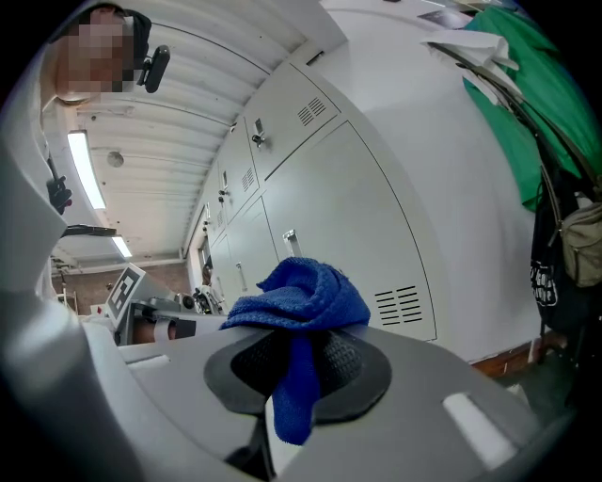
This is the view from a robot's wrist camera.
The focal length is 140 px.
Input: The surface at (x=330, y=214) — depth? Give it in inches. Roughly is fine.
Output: around 10 inches
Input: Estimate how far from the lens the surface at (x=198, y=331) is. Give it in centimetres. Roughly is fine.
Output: around 9 centimetres
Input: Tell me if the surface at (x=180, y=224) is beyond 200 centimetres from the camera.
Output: yes
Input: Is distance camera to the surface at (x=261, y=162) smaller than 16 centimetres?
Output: no
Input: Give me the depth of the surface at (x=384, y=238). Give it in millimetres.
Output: around 203 millimetres
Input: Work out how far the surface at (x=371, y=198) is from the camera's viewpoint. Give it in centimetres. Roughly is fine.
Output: around 21 centimetres
